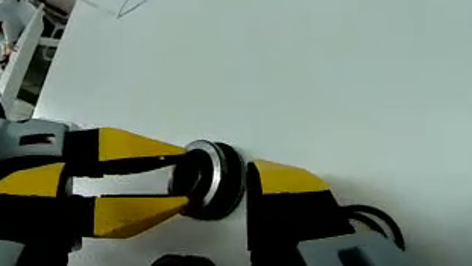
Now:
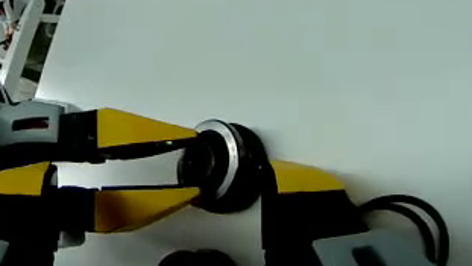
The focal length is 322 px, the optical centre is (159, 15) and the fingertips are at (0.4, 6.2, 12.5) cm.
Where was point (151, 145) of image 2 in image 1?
[146, 159]
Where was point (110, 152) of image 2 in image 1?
[109, 166]
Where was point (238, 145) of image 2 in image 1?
[222, 162]
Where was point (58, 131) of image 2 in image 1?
[62, 146]
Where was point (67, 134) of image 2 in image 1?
[71, 149]
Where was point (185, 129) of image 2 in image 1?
[176, 148]
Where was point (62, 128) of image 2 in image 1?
[67, 144]
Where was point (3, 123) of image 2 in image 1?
[11, 138]
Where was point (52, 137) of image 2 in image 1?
[57, 151]
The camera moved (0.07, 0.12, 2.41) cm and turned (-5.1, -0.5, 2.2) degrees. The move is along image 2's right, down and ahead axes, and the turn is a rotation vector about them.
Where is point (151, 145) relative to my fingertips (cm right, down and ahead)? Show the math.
Match in image 1: (146, 159)
Lens distortion: too large to triangulate
Estimated depth ≈ 13.8 cm
Right of the camera ≈ -0.4 cm
Down from the camera ≈ 5.9 cm
Offset = (right, down, depth) - fingertips = (-0.4, 5.9, 13.8) - (0.4, 6.2, 12.5) = (-0.8, -0.3, 1.3) cm
Between the fingers? maybe
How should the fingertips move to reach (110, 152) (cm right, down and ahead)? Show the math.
Match in image 1: (109, 166)
Lens distortion: too large to triangulate
Estimated depth ≈ 14.2 cm
Right of the camera ≈ -2.4 cm
Down from the camera ≈ 6.5 cm
Offset = (right, down, depth) - fingertips = (-2.4, 6.5, 14.2) - (0.4, 6.2, 12.5) = (-2.8, 0.3, 1.7) cm
Between the fingers? no
